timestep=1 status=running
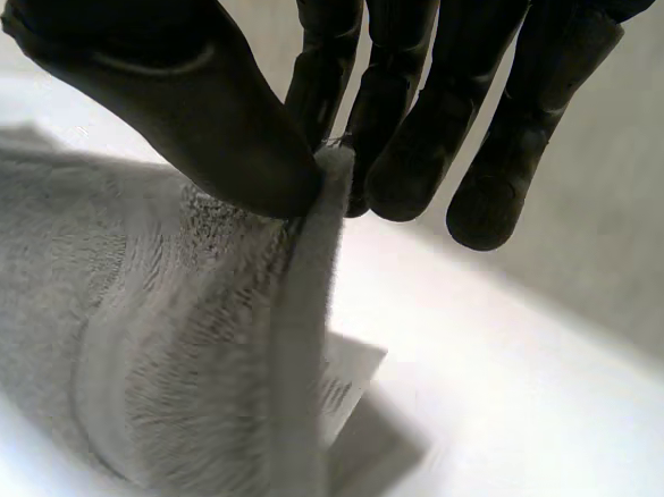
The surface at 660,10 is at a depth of 53.1cm.
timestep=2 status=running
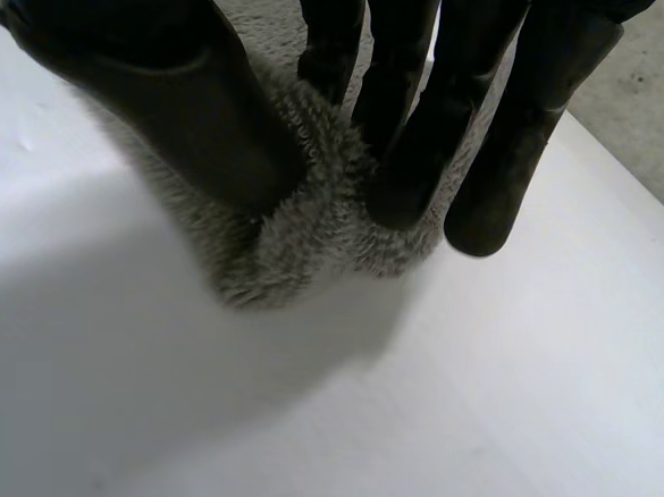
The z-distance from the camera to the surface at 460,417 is 25.0cm.
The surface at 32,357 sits 19.6cm from the camera.
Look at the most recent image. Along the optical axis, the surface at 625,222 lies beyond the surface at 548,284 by 9.4cm.
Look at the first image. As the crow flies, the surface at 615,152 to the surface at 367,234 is 35.9cm.
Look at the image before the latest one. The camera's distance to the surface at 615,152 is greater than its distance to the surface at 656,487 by 16.8cm.
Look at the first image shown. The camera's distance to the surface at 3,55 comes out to 77.2cm.
